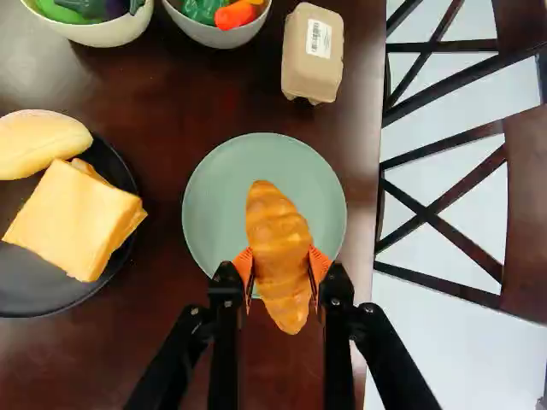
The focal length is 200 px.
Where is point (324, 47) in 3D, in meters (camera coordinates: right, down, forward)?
(0.065, -0.249, 0.302)

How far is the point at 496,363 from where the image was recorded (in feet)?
4.035

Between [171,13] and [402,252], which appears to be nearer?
[171,13]

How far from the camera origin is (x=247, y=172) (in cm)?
31.8

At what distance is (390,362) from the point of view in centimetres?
9.2

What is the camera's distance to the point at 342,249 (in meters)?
0.354

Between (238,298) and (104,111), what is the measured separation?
34.0cm

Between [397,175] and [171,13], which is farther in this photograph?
[397,175]

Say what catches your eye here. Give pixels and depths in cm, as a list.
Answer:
- plate (214, 196): 30.3 cm
- croissant (275, 224): 16.9 cm

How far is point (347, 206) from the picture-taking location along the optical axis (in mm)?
363

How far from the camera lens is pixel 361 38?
0.397 meters

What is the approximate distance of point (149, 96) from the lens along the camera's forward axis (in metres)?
0.301

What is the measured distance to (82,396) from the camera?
0.250 m

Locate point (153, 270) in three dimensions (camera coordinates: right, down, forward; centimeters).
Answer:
(-17.8, 8.0, 28.4)

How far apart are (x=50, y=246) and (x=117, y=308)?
11.0 centimetres

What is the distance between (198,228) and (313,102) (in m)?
0.286

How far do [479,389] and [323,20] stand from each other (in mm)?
1972
